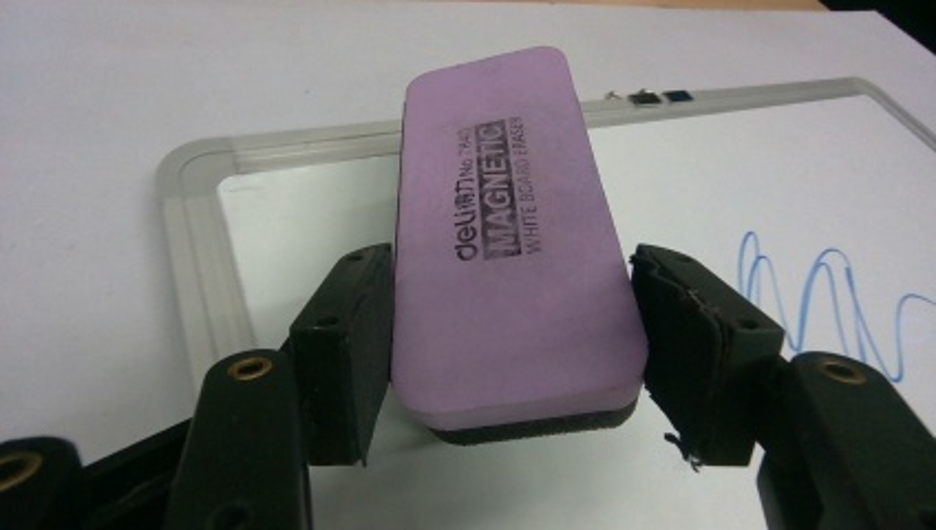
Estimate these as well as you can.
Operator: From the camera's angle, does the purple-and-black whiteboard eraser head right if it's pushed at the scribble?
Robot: yes
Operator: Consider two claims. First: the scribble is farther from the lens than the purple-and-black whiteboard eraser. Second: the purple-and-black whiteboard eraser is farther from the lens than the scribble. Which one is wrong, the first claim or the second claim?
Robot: the second claim
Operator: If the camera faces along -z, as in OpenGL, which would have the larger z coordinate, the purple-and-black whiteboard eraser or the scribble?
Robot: the purple-and-black whiteboard eraser
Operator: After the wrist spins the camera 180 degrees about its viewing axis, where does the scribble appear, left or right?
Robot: left
